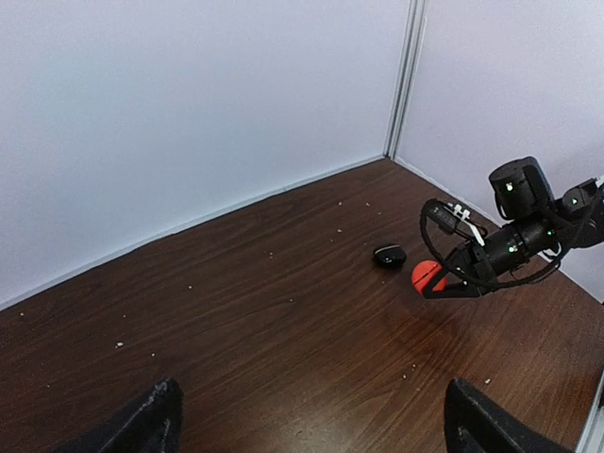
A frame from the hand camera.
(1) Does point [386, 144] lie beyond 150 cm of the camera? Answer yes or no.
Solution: no
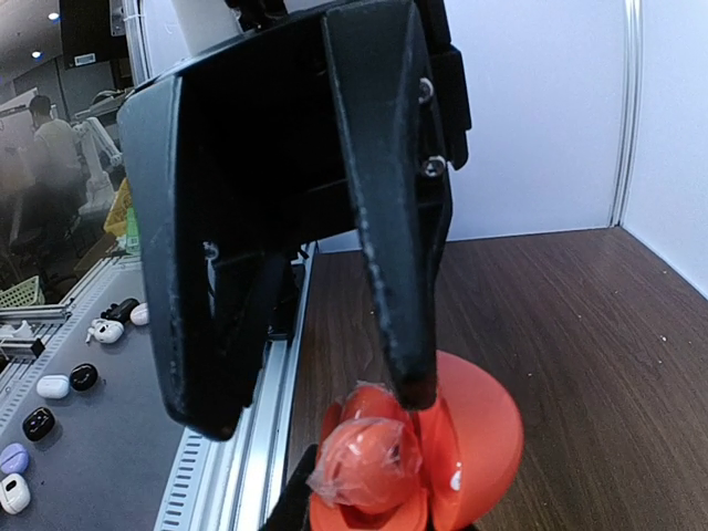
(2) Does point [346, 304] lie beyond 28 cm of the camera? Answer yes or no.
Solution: yes
